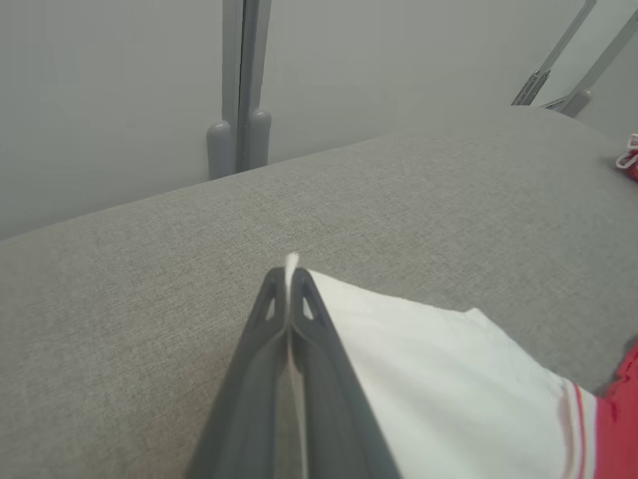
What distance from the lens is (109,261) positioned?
0.17m

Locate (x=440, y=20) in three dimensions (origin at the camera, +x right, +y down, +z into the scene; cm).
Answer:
(21.7, -39.0, 58.6)

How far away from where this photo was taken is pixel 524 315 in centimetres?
20.3

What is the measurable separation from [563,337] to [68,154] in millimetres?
503

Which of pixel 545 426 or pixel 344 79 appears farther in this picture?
pixel 344 79

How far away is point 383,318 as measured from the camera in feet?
0.57

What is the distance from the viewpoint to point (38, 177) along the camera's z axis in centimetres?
36.8

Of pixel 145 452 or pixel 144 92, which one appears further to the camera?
pixel 144 92

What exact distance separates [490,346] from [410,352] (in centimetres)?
4.7

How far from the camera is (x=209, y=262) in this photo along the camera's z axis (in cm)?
18.0

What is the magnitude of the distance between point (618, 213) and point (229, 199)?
1.145ft

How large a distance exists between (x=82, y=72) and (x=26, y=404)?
341mm

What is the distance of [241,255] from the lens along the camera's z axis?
189 mm

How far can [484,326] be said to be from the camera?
0.19 meters

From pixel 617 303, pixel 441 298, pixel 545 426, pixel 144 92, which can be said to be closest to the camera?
pixel 545 426

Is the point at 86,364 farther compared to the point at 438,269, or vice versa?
the point at 438,269

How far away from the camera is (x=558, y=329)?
202 millimetres

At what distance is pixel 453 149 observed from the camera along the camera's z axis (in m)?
0.33

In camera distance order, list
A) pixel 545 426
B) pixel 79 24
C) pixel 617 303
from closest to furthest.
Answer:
pixel 545 426 < pixel 617 303 < pixel 79 24

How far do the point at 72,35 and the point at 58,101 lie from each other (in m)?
0.07

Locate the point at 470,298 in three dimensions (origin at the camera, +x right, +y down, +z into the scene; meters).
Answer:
(0.088, 0.035, 0.201)

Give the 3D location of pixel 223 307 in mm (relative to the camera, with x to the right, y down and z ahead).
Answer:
(-48, 34, 164)

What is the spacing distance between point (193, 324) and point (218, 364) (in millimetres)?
24
